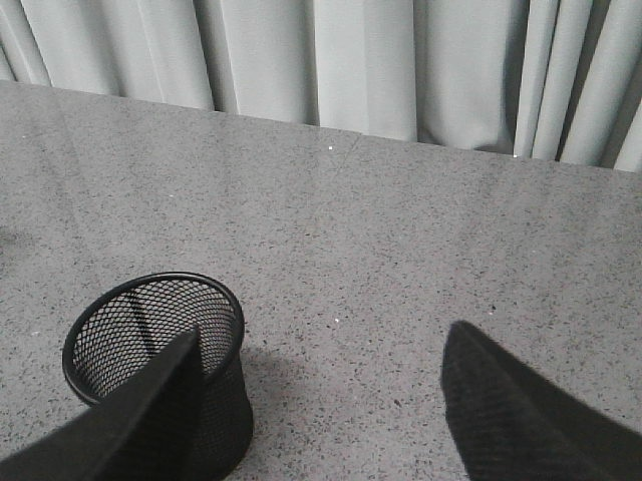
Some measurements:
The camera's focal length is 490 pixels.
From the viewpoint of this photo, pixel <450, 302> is 40 cm away.
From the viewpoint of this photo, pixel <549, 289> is 41 cm away.
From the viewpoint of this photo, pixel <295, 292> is 41 cm away.
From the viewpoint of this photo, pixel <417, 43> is 57 cm away.
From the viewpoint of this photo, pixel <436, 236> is 46 cm away.
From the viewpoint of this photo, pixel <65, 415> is 32 cm away.
